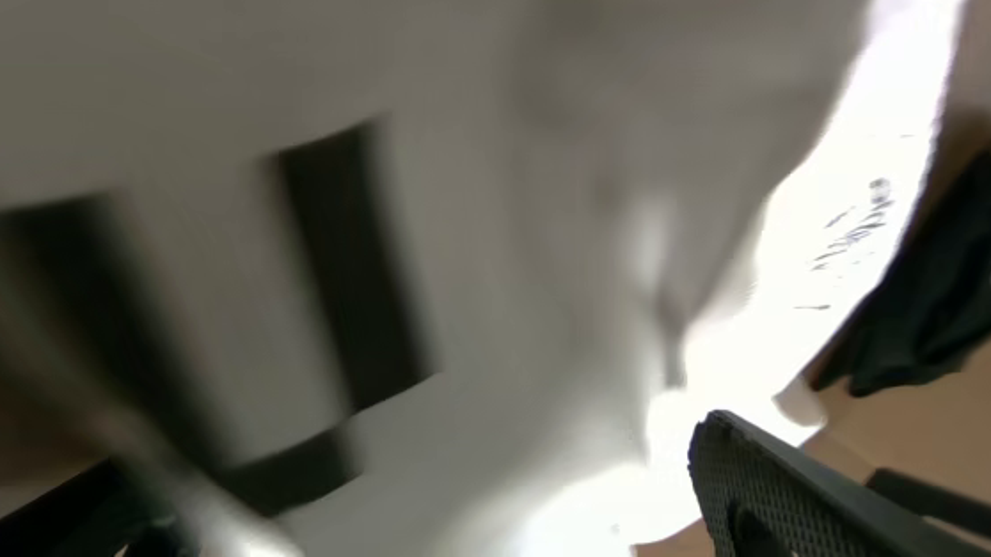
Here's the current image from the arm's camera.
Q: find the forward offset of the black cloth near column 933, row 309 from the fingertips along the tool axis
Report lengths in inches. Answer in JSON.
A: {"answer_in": 9.8}
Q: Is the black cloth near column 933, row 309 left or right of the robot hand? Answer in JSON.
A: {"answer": "right"}
